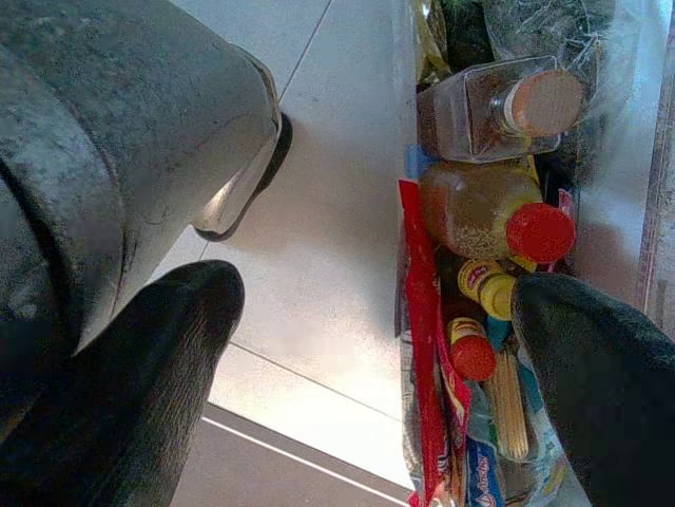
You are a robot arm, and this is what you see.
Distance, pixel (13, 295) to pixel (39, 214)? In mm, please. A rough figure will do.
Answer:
Roughly 12 millimetres.
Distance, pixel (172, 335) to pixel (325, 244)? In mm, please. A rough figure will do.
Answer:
Roughly 554 millimetres.
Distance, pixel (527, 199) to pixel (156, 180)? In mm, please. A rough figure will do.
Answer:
Roughly 237 millimetres.
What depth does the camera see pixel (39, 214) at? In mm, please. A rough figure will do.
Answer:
It's about 64 millimetres away.
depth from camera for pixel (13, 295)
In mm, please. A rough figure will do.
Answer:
About 62 millimetres.
